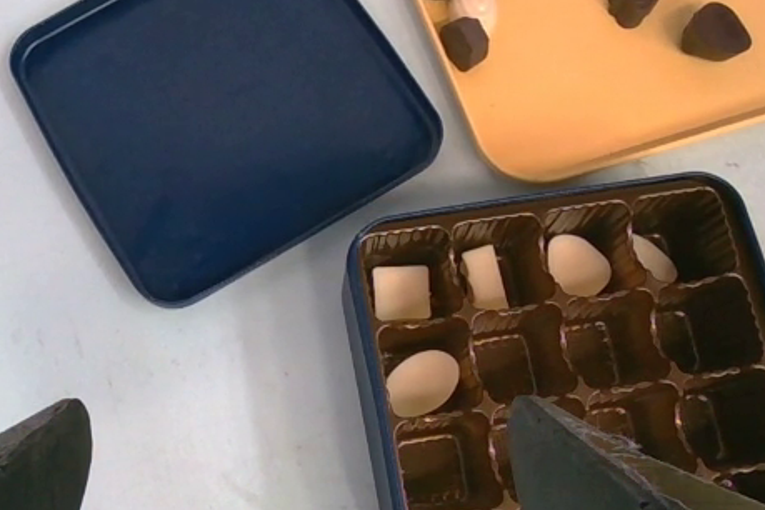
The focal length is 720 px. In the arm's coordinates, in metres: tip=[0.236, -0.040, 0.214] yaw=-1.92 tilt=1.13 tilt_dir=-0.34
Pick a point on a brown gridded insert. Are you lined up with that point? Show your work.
Brown gridded insert: pixel (654, 357)
Going straight down, the gripper lands at: (308, 465)
Error right in the image ≈ 0.160 m
Error up in the image ≈ 0.046 m
Image right, in the arm's axes = (cos(yaw), sin(yaw)) = (cos(-1.92), sin(-1.92)) = (-0.342, -0.940)
Image up, in the arm's axes = (-sin(yaw), cos(yaw)) = (0.940, -0.342)
Move = error right × image right + error up × image up = 0.160 × (-0.342, -0.940) + 0.046 × (0.940, -0.342) = (-0.011, -0.166) m
Target = tip + move = (0.236, -0.040) + (-0.011, -0.166) = (0.225, -0.206) m
Distance to move = √((-0.011)² + (-0.166)²) = 0.166 m
Lined up (within 0.02 m)? 0.166 ≥ 0.02, so no
